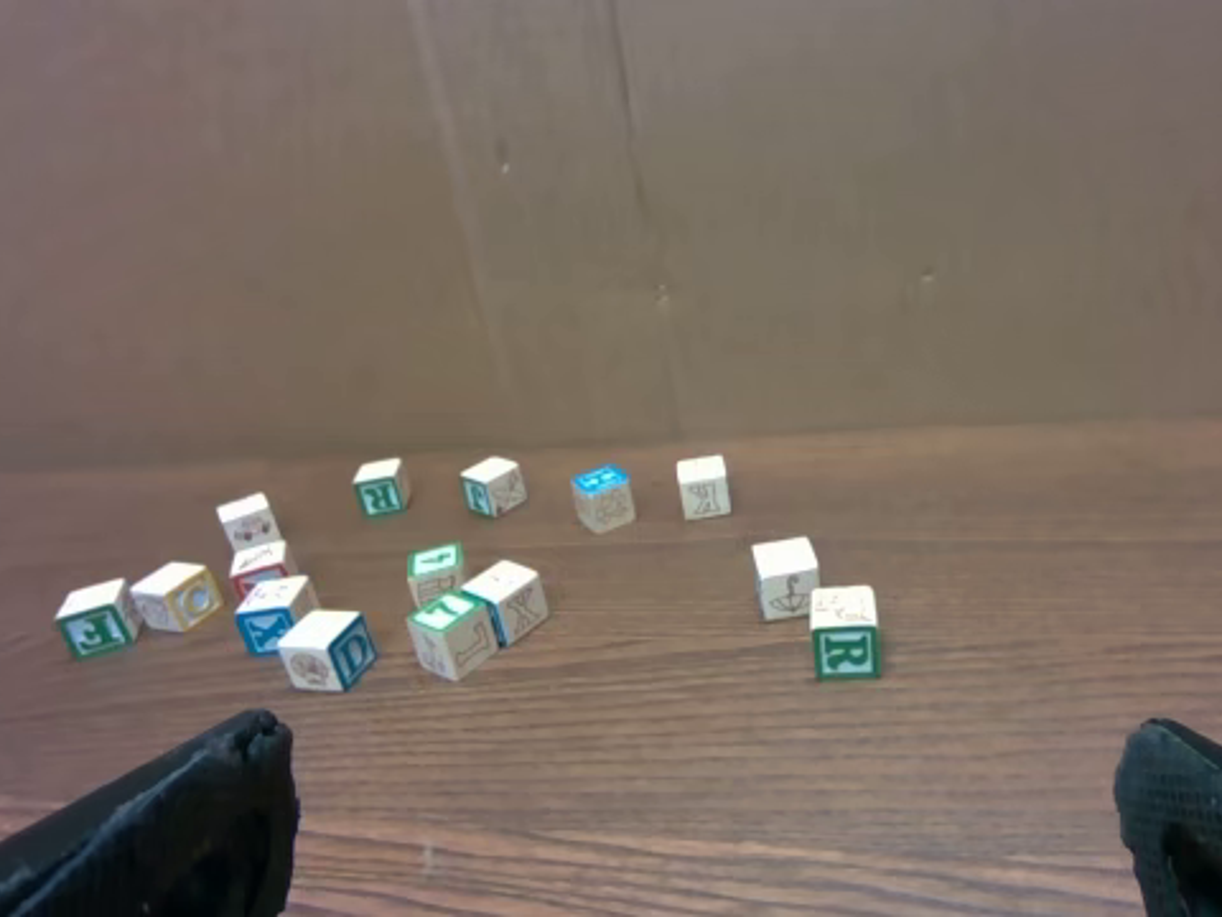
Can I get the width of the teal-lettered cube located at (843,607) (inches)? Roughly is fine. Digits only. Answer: 1
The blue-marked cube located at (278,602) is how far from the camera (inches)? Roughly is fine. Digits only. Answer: 18
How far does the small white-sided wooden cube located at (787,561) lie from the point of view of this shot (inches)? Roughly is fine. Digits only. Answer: 17
